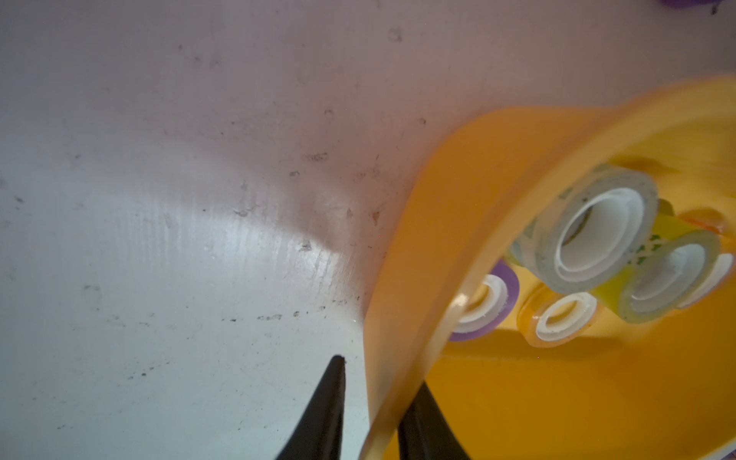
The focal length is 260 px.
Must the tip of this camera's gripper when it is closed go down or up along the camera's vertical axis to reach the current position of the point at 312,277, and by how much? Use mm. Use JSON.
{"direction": "up", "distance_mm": 27}

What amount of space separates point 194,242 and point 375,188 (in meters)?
0.078

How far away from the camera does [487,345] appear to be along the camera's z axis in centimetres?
17.5

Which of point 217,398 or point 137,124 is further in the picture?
point 217,398

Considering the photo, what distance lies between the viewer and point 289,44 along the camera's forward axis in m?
0.083

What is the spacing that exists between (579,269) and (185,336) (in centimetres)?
18.1

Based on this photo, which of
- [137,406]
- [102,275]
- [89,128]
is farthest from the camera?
[137,406]

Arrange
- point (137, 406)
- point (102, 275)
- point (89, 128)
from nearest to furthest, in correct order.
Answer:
1. point (89, 128)
2. point (102, 275)
3. point (137, 406)

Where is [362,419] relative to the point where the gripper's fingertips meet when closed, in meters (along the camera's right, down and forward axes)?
(-0.004, 0.084, 0.096)

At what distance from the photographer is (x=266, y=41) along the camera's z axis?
0.269 feet

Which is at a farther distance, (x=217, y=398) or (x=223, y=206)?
(x=217, y=398)

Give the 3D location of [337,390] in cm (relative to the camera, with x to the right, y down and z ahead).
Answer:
(-0.9, 4.6, 7.7)

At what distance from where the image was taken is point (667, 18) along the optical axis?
3.97 inches

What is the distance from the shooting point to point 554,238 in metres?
0.091

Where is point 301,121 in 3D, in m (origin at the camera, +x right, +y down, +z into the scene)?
(-0.024, -0.036, 0.094)

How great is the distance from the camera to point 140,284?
0.111 meters

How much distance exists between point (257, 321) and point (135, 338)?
5.6cm

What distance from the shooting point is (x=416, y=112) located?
0.327ft

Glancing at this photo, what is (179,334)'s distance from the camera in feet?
0.415

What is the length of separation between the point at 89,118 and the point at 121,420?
0.520 feet

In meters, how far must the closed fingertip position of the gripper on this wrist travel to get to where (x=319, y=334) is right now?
0.056

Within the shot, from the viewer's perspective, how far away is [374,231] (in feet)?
0.395

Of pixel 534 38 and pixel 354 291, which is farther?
pixel 354 291

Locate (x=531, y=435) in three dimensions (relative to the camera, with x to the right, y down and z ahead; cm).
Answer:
(9.7, 11.6, 15.3)

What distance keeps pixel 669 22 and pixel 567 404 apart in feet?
0.674

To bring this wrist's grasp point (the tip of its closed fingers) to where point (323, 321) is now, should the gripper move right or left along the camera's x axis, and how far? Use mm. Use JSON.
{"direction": "left", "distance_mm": 24}

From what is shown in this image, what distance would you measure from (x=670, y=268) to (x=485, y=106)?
0.118 meters
